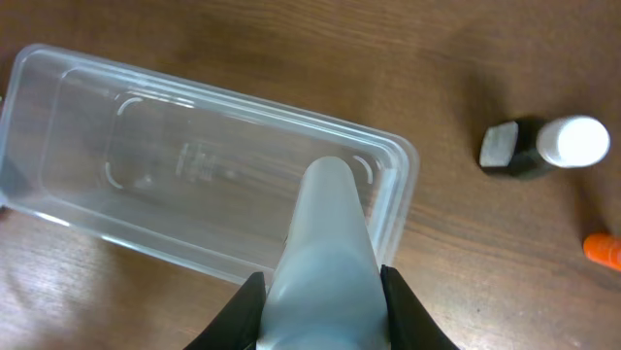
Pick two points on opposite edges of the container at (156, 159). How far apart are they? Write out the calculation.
Physical span ≈ 13.9 cm
Edge pixels: (178, 263), (223, 89)
Span in pixels = √((223 - 178)² + (263 - 89)²) = 180 px
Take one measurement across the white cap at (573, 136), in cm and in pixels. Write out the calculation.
Physical span ≈ 3.1 cm
Edge pixels: (573, 116), (573, 166)
Span in pixels = 166 - 116 = 50 px
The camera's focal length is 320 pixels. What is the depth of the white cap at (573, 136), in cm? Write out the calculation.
Distance = focal length · physical span / span in pixels = 320 · 3.1 / 50 = 19.8 cm
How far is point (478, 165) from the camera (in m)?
0.304
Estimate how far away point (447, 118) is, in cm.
30.7
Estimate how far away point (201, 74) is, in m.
0.336
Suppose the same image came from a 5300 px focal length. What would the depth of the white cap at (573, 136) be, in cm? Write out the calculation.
Distance = focal length · physical span / span in pixels = 5300 · 3.1 / 50 = 328.6 cm
